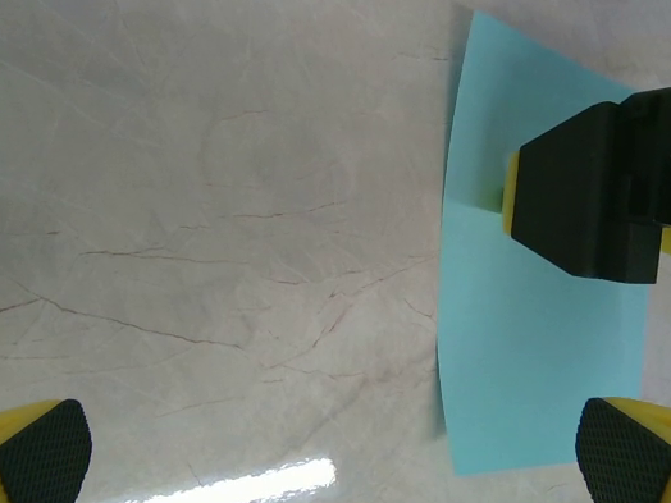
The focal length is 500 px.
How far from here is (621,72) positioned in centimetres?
29.3

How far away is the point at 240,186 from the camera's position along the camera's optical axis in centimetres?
16.1

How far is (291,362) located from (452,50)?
14.7cm

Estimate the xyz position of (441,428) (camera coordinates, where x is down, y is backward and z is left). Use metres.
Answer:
(0.074, -0.214, -0.044)

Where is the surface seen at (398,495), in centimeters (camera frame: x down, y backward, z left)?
(9.7, -20.1, -2.5)

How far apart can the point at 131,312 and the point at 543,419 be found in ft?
0.68

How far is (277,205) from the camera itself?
169 mm

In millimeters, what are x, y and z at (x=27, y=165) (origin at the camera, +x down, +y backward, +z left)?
(-22, -128, 80)

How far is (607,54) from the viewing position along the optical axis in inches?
11.21

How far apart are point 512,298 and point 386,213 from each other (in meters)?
0.09

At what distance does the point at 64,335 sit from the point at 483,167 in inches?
7.01

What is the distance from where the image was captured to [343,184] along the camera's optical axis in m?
0.18

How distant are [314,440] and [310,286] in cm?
5.5

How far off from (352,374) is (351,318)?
0.82 inches

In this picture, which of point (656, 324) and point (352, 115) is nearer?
point (352, 115)

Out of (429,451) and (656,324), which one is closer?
(429,451)

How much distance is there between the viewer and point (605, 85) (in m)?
0.28

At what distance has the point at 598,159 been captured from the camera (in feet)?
0.56

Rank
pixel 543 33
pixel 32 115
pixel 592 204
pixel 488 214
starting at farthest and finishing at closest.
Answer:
pixel 543 33 → pixel 488 214 → pixel 592 204 → pixel 32 115

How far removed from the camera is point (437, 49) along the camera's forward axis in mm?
209

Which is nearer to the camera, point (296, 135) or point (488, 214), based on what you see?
point (296, 135)

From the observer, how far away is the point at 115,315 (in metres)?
0.14

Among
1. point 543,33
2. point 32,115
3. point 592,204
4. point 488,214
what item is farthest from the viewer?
point 543,33
